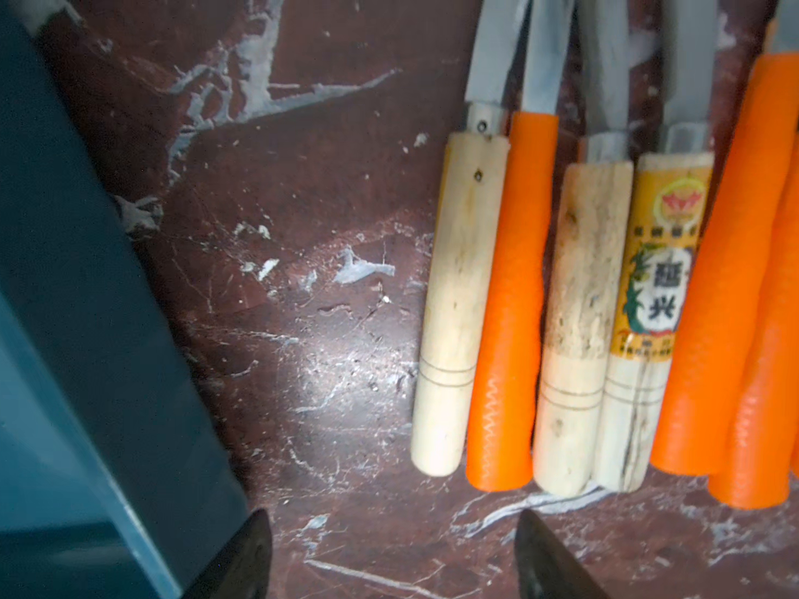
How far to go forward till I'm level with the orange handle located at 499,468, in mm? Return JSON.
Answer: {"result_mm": 56}
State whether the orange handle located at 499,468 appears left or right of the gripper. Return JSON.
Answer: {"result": "right"}
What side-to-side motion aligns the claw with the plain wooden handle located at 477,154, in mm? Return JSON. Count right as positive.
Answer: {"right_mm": 26}
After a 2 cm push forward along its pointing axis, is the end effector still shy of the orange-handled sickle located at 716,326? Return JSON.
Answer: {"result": true}
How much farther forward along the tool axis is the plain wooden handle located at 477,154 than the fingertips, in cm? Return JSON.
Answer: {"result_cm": 6.5}
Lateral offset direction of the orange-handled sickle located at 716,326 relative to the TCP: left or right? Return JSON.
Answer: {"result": "right"}
